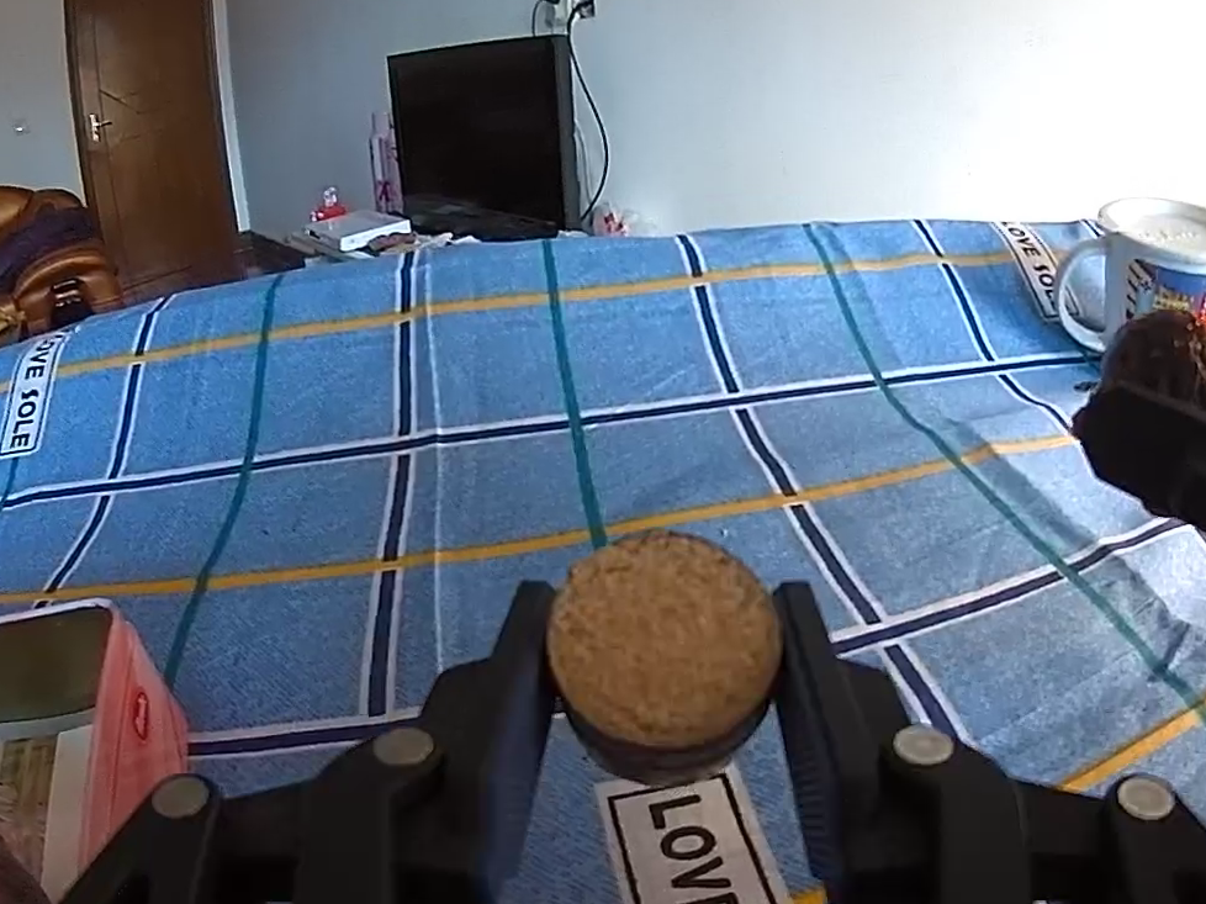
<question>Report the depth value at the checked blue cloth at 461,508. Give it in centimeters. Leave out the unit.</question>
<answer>29.0</answer>
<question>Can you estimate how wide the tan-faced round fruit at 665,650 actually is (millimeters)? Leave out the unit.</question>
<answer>32</answer>
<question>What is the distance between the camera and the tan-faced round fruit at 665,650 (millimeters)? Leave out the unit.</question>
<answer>99</answer>
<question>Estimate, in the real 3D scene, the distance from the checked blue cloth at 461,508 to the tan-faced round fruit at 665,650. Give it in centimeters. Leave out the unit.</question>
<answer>20.6</answer>
